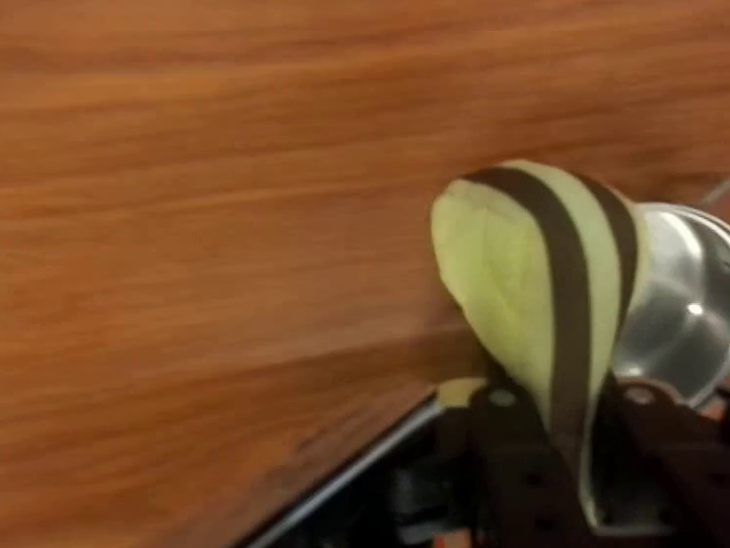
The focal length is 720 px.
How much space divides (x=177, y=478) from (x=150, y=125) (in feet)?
0.49

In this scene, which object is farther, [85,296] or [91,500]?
[91,500]

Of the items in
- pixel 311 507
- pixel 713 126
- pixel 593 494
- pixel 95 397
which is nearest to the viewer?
pixel 311 507

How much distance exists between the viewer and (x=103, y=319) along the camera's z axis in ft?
0.88

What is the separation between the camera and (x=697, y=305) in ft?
0.85

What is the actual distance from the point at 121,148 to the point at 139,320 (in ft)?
0.21

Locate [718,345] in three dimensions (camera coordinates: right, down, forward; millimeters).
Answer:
(128, 26, 254)

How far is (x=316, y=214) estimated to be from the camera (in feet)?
0.84

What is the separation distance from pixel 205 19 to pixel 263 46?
1.8 cm

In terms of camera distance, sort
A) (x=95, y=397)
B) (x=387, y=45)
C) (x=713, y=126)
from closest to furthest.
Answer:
(x=387, y=45), (x=713, y=126), (x=95, y=397)

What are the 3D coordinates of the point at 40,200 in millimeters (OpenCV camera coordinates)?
(-106, -24, 247)

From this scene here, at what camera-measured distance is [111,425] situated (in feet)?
0.96

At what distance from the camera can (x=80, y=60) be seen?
22.6 centimetres

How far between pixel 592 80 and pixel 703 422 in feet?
0.49

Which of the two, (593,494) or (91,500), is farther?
(91,500)

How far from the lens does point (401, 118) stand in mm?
242

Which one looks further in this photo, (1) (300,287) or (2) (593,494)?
(1) (300,287)

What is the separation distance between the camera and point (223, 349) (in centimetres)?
28.1

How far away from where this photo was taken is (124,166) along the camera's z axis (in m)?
0.24

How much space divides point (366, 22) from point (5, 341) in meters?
0.17

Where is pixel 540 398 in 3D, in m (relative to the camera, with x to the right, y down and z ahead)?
(0.033, 0.024, 0.134)

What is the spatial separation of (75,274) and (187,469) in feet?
0.32

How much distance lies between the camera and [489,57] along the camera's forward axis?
0.770ft
